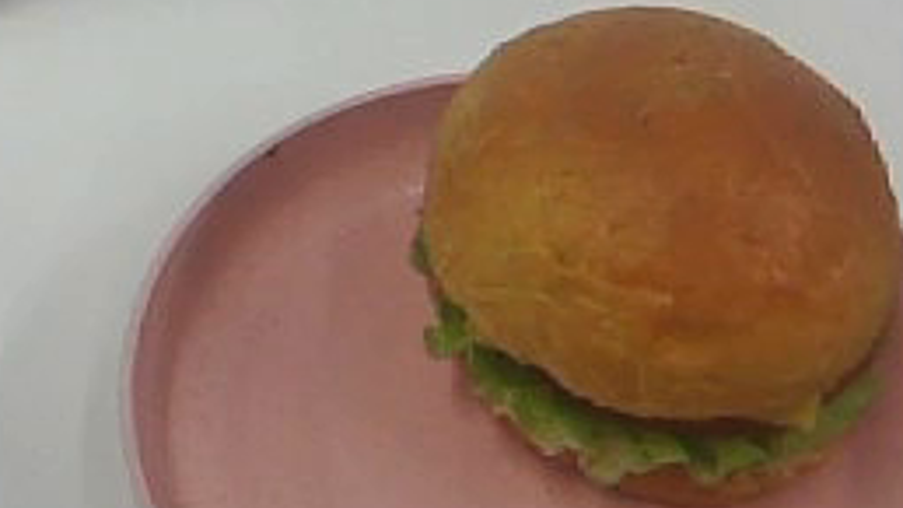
To pick up the burger located at (x=666, y=250), how wide is it across?
(A) 147 mm
(B) 100 mm
(B)
What is the Euclidean distance between the round pink plate located at (x=320, y=467) and the burger located at (x=666, y=250)?
(A) 182 mm
(B) 332 mm
(C) 100 mm
(C)
Give me the range from the camera to the round pink plate located at (x=320, y=467).
(A) 405 mm
(B) 803 mm
(C) 1592 mm
(A)
